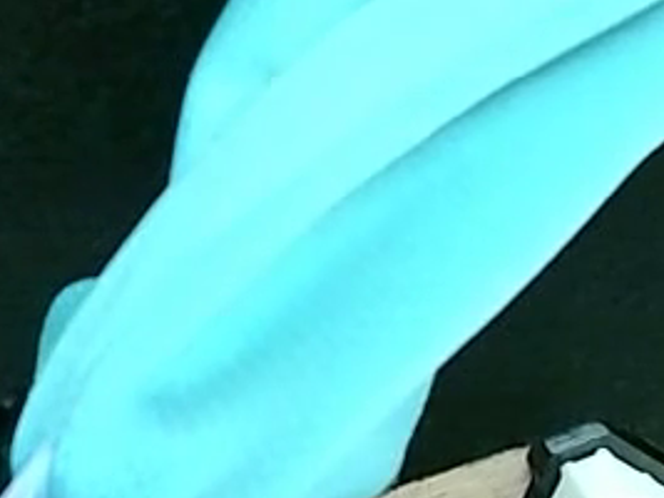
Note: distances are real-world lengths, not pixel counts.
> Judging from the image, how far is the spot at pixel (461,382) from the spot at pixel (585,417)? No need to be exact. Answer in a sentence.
The real-world distance between the spot at pixel (461,382) and the spot at pixel (585,417) is approximately 1 in.
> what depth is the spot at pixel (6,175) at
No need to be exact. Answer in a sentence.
The depth at the spot at pixel (6,175) is 7 in.
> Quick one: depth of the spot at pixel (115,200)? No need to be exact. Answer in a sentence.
The distance between the lens and the spot at pixel (115,200) is 7 in.
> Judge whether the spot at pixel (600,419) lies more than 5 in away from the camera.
yes
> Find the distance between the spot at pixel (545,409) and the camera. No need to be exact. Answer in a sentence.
Relative to the camera, the spot at pixel (545,409) sits at a depth of 9 in.
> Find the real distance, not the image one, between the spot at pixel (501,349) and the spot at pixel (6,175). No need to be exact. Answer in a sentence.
distance from the spot at pixel (501,349) to the spot at pixel (6,175) is roughly 4 in
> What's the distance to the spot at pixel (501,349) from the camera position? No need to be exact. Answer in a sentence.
The estimated depth of the spot at pixel (501,349) from the camera is 9 in.
